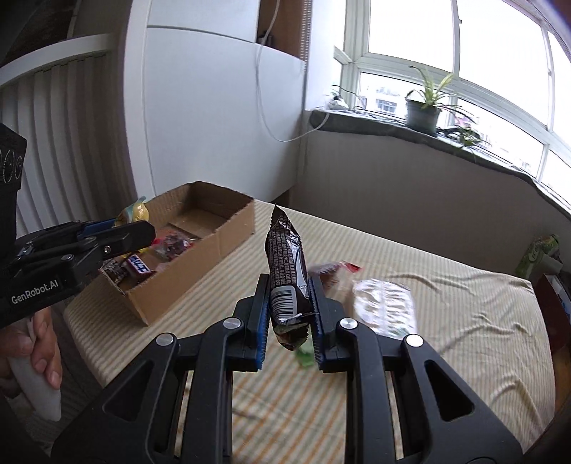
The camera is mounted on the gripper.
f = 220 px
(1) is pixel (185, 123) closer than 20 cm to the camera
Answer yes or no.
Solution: no
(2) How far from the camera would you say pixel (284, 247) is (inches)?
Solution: 4.5 in
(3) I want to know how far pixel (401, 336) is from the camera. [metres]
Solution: 0.180 m
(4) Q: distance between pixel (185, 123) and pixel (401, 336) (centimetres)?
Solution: 47.3 cm
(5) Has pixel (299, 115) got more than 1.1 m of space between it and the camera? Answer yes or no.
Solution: no
